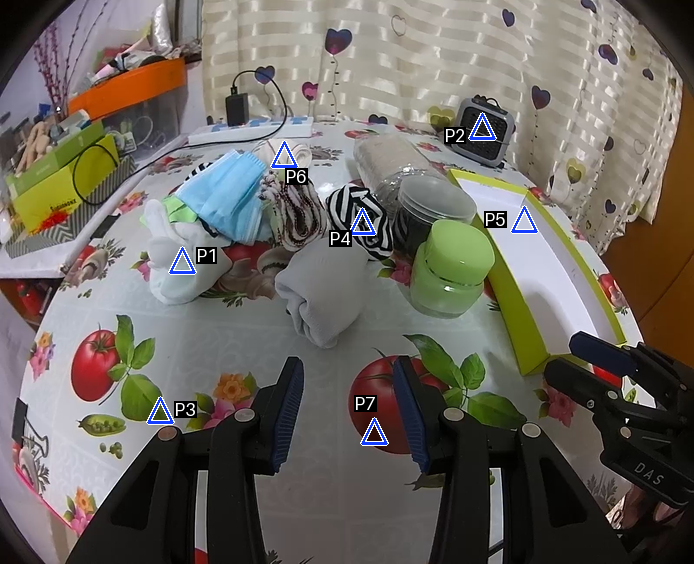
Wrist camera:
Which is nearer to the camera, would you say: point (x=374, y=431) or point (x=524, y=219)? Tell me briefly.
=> Looks like point (x=374, y=431).
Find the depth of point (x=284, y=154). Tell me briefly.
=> 11.4 inches, roughly.
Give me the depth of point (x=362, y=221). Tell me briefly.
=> Depth: 8.9 inches.
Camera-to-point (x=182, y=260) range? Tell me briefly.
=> Approximately 6.4 inches.
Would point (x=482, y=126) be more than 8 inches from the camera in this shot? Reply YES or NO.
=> YES
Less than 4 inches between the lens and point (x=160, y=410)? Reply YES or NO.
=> NO
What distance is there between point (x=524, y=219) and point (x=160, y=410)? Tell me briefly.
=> Approximately 18.5 inches.
